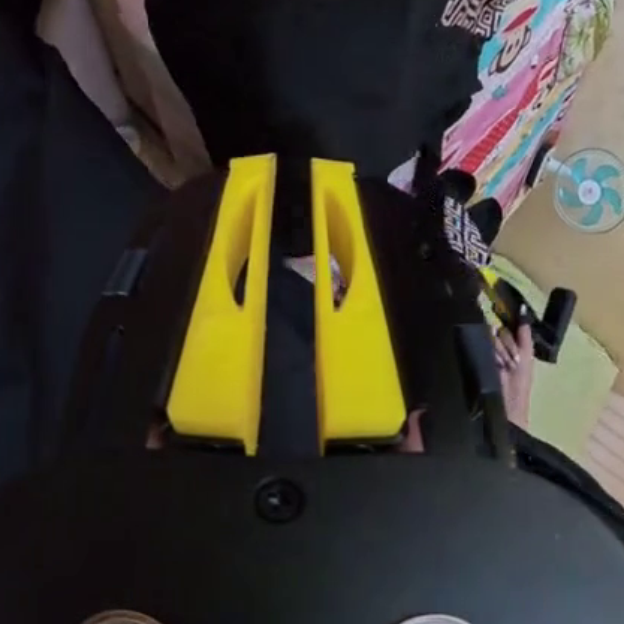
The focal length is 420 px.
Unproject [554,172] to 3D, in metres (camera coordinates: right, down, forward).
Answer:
(1.068, -0.535, 1.601)

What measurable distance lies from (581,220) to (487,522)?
6.006 ft

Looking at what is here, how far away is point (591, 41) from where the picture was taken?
989 mm

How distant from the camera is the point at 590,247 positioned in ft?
6.280

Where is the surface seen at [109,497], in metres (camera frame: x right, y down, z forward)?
(-0.028, 0.029, 0.056)

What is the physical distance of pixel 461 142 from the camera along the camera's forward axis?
2.576 feet

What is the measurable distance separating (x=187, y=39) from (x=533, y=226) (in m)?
2.248

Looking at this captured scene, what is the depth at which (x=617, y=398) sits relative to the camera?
2.369 m

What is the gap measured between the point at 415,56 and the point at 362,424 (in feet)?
1.574

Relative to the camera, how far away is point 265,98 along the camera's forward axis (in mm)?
346

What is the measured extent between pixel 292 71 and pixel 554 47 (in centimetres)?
106.7

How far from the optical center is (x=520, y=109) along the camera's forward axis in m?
0.970

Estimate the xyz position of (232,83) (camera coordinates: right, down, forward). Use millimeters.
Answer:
(-73, -204, 339)

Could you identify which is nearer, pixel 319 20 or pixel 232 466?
pixel 232 466

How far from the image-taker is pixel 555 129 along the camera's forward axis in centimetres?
150.8

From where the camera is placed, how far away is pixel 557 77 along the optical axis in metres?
1.081

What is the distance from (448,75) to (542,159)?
4.056ft

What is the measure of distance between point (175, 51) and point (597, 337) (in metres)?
2.721

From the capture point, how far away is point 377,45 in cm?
35.6
